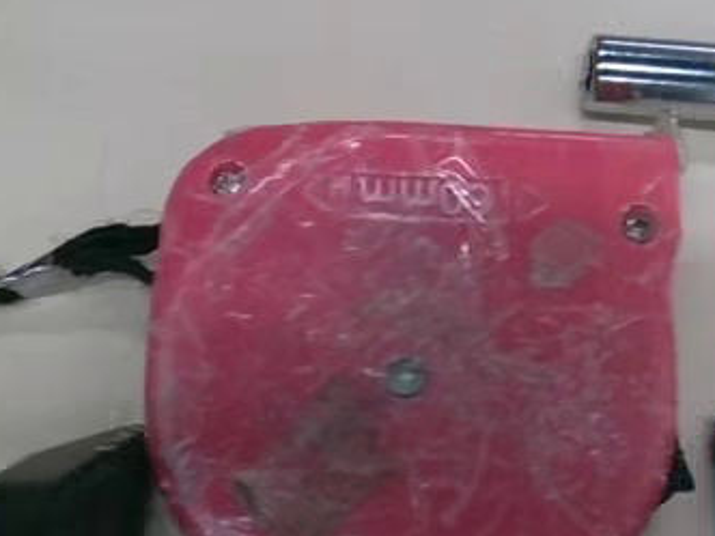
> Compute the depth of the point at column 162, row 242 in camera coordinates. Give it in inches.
3.6 in
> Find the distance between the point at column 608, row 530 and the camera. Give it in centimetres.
8.3 cm
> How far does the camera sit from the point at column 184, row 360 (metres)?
0.087 m
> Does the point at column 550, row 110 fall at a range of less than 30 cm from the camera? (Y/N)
Y
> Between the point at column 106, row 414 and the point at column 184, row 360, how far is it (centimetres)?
2.4 cm
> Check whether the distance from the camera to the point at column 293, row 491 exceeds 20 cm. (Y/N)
N
